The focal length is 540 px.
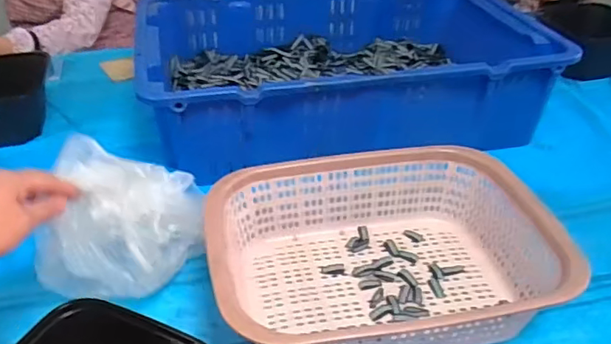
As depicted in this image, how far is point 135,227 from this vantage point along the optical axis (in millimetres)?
577

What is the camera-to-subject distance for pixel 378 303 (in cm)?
63.8

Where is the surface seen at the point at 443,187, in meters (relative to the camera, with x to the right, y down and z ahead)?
(0.186, 0.021, 0.743)

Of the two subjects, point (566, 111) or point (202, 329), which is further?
point (566, 111)

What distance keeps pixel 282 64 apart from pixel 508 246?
57.6 cm

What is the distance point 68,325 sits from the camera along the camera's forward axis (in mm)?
481

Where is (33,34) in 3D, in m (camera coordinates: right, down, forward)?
(-0.604, -0.306, 1.182)

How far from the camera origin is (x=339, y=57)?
1147mm

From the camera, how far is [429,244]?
2.369ft

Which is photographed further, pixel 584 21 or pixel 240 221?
pixel 584 21

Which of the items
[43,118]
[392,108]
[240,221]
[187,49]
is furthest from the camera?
[187,49]

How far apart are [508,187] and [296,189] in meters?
0.259

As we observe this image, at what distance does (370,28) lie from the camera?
3.738ft

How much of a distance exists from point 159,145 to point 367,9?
542 mm

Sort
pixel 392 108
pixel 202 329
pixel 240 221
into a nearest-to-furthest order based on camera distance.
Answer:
pixel 202 329 < pixel 240 221 < pixel 392 108

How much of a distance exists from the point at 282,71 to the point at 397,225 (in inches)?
17.23

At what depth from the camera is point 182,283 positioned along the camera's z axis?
0.648 meters

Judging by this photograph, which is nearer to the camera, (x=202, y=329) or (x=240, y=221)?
(x=202, y=329)

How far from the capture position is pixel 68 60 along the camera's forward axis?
1.203m

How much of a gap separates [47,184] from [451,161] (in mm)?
487

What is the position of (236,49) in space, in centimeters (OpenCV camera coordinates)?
(-14.3, -25.3, 112.2)

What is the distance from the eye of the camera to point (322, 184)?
0.709 metres

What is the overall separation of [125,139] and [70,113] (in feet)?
0.665
